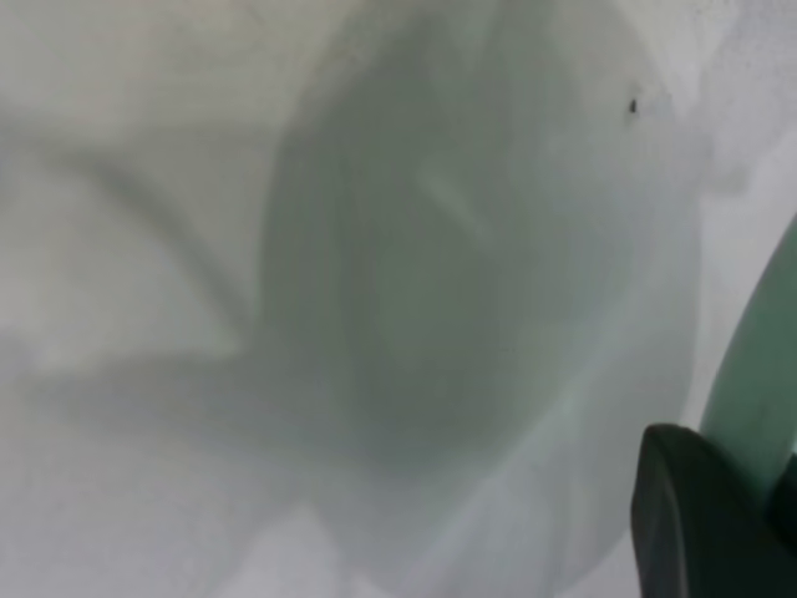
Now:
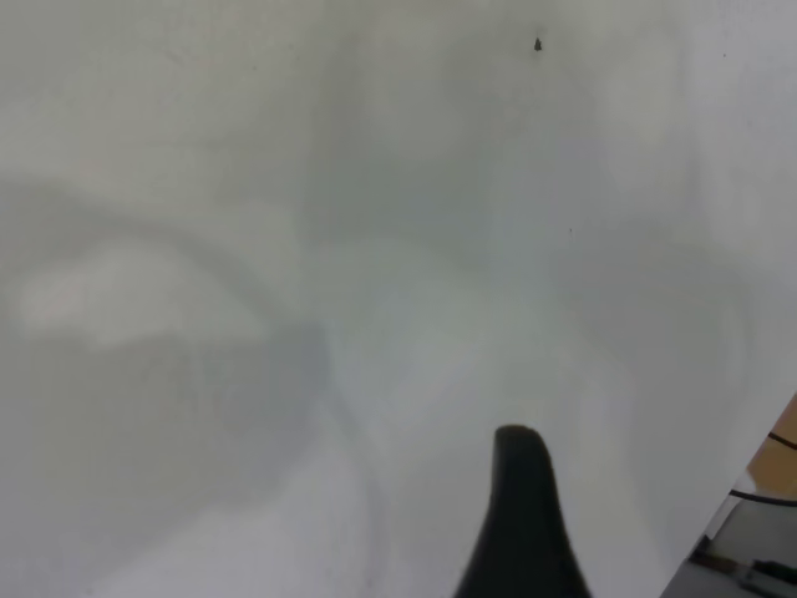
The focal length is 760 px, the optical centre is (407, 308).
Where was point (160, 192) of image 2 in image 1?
[202, 201]
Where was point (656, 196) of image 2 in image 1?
[704, 297]
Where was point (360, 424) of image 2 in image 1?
[391, 550]
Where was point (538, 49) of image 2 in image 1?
[633, 112]
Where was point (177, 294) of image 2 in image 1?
[200, 353]
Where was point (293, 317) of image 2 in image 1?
[338, 399]
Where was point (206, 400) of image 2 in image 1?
[210, 511]
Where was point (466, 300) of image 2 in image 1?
[523, 396]
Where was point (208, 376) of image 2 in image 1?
[220, 476]
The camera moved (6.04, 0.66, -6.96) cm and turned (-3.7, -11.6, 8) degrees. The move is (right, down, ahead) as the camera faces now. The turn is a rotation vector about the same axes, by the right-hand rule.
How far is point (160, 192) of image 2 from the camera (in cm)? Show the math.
Same point in image 1: (202, 201)
Lens distortion: small
Without the rotation = (202, 201) rotated by (3.7, 11.6, -8) degrees = (343, 173)
Shift in x = 343 − 160 = 183 px
Pixels from centre = 343 − 407 = -64 px
Depth = (focal length × move right − pixels from centre × move ahead) ÷ shift = (760 × 6.04 − (-64) × (-6.96)) ÷ 183 = (4590.4 − 445.44) ÷ 183 = 4144.96 ÷ 183 = 22.7 cm
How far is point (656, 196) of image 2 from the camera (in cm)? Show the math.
Same point in image 1: (704, 297)
Lens distortion: small
Without the rotation = (704, 297) rotated by (3.7, 11.6, -8) degrees = (892, 186)
Shift in x = 892 − 656 = 236 px
Pixels from centre = 892 − 407 = 485 px
Depth = (focal length × move right − pixels from centre × move ahead) ÷ shift = (760 × 6.04 − 485 × (-6.96)) ÷ 236 = (4590.4 − (-3375.6)) ÷ 236 = 7966 ÷ 236 = 33.8 cm
